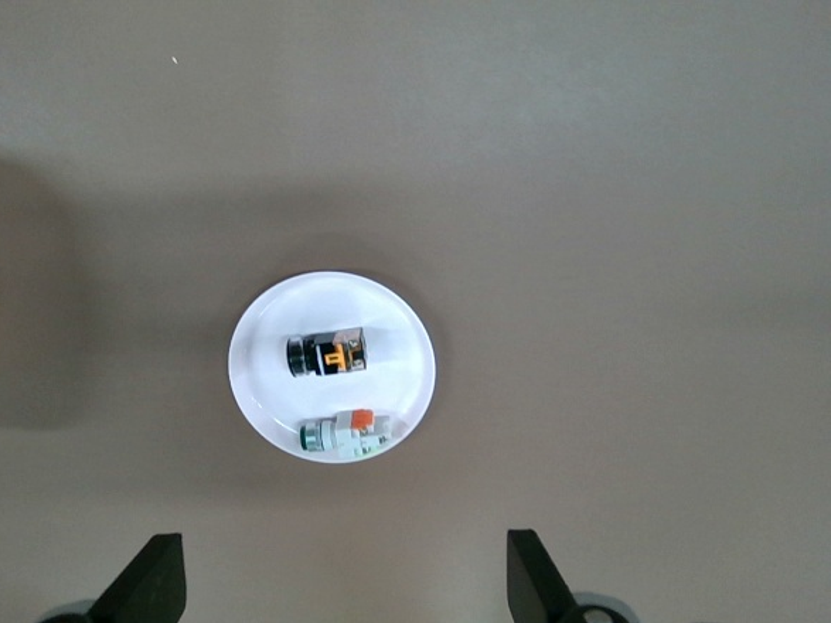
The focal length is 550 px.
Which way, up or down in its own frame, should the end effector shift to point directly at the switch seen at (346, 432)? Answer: down
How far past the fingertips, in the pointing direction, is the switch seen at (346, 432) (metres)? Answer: 0.322
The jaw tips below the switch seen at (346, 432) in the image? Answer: yes
